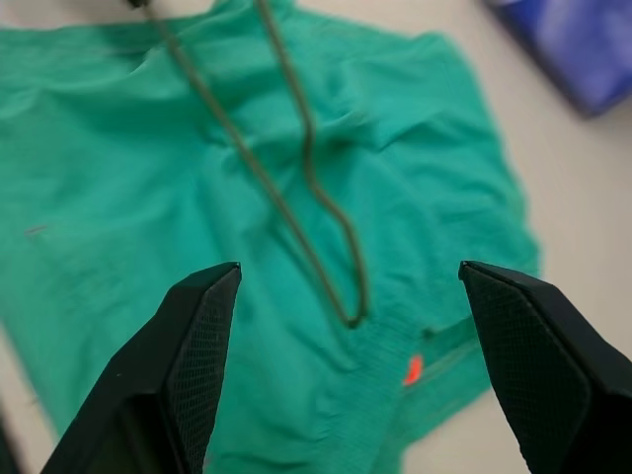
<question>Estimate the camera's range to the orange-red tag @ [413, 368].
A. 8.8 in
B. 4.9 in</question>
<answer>A.</answer>
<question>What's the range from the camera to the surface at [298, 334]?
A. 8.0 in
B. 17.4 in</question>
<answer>A.</answer>
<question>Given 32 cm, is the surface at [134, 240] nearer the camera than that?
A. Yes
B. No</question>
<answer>A.</answer>
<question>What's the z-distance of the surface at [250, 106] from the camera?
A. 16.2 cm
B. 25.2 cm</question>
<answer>B.</answer>
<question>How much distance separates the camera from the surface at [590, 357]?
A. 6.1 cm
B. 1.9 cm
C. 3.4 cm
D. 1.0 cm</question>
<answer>A.</answer>
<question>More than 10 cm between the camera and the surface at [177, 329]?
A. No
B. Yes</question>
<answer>A.</answer>
